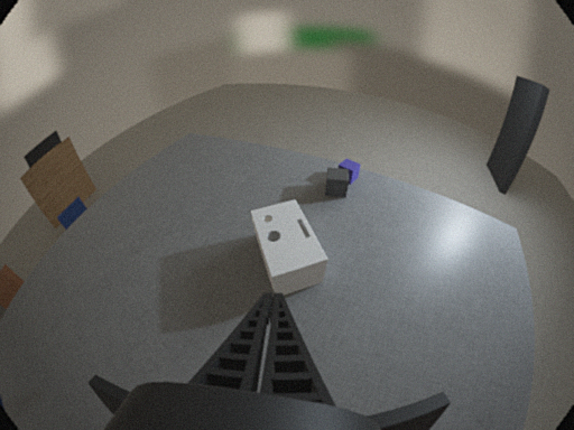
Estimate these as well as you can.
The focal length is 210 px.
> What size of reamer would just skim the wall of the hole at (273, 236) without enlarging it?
1.7 cm.
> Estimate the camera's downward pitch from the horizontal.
45°.
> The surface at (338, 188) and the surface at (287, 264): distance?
19.0 cm.
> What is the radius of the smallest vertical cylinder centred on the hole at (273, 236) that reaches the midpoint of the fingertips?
10.0 cm.
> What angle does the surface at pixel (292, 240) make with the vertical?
90°.
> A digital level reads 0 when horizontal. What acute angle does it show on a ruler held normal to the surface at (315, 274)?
0°.
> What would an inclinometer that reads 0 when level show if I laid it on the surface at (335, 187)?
90°.
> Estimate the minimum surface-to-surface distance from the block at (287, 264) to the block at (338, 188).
8.7 cm.
